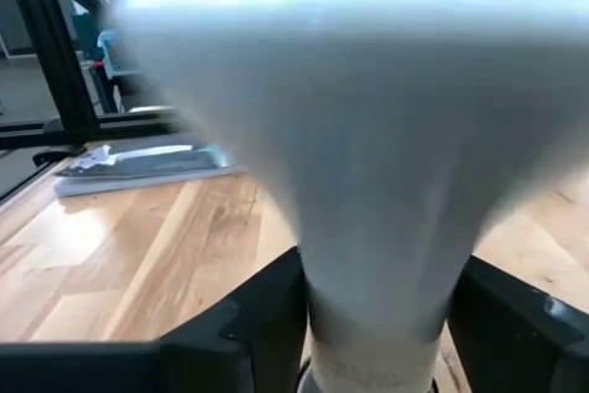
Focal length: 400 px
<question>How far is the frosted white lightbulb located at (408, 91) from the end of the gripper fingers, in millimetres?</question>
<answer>68</answer>
